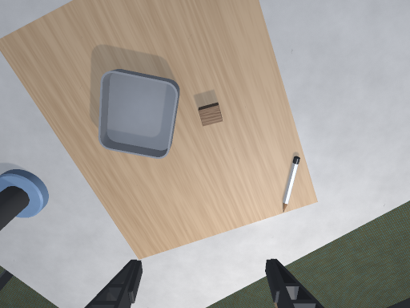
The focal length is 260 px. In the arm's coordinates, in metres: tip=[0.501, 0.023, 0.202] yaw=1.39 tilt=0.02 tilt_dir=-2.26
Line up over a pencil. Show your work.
Pencil: at (291, 181)
Spot straight below the gripper: (207, 116)
Offset right in the image ≈ 0.143 m
Offset up in the image ≈ -0.115 m
Image right, in the arm's axes = (cos(yaw), sin(yaw)) = (cos(1.39), sin(1.39)) = (0.180, 0.984)
Image up, in the arm's axes = (-sin(yaw), cos(yaw)) = (-0.984, 0.180)
Move = offset right * image right + offset up * image up = 0.143 * (0.180, 0.984) + (-0.115) * (-0.984, 0.180) = (0.139, 0.120) m
Goal = tip + move = (0.501, 0.023) + (0.139, 0.120) = (0.640, 0.143) m
Distance to move = sqrt(0.139^2 + 0.120^2) = 0.184 m
Lined up already (within 0.02 m)? 0.184 >= 0.02, so no
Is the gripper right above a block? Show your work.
Block: at (210, 114)
Spot straight below the gripper: (207, 116)
Offset right in the image ≈ 0.004 m
Offset up in the image ≈ 0.004 m
Image right, in the arm's axes = (cos(yaw), sin(yaw)) = (cos(1.39), sin(1.39)) = (0.180, 0.984)
Image up, in the arm's axes = (-sin(yaw), cos(yaw)) = (-0.984, 0.180)
Move = offset right * image right + offset up * image up = 0.004 * (0.180, 0.984) + 0.004 * (-0.984, 0.180) = (-0.003, 0.005) m
Goal = tip + move = (0.501, 0.023) + (-0.003, 0.005) = (0.498, 0.028) m
Distance to move = sqrt((-0.003)^2 + 0.005^2) = 0.006 m
Lined up (within 0.02 m)? 0.006 < 0.02, so yes
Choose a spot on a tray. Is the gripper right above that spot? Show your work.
Tray: at (137, 113)
Spot straight below the gripper: (207, 116)
Offset right in the image ≈ -0.111 m
Offset up in the image ≈ 0.000 m
Image right, in the arm's axes = (cos(yaw), sin(yaw)) = (cos(1.39), sin(1.39)) = (0.180, 0.984)
Image up, in the arm's axes = (-sin(yaw), cos(yaw)) = (-0.984, 0.180)
Move = offset right * image right + offset up * image up = -0.111 * (0.180, 0.984) + 0.000 * (-0.984, 0.180) = (-0.020, -0.109) m
Goal = tip + move = (0.501, 0.023) + (-0.020, -0.109) = (0.481, -0.086) m
Distance to move = sqrt((-0.020)^2 + (-0.109)^2) = 0.111 m
Lined up (within 0.02 m)? 0.111 >= 0.02, so no
